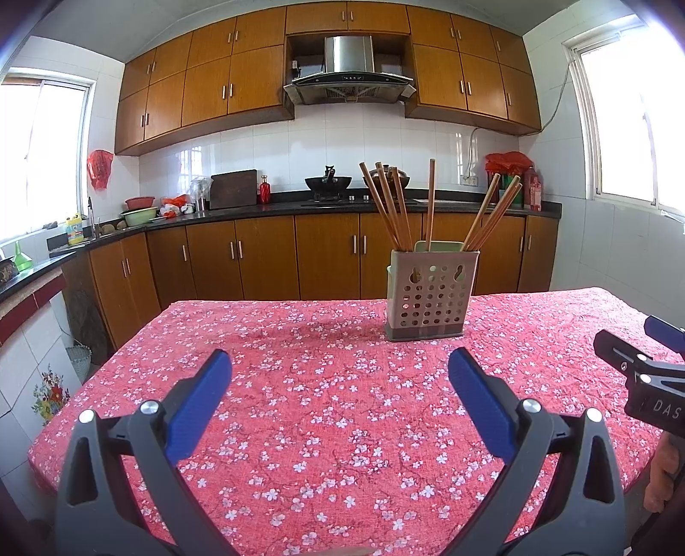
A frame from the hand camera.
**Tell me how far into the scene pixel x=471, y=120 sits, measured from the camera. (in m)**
1.61 meters.

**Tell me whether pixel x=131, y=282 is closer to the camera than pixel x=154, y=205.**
Yes.

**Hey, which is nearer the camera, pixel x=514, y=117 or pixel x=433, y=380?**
Pixel x=433, y=380.

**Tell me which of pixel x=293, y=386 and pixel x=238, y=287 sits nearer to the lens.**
Pixel x=293, y=386.

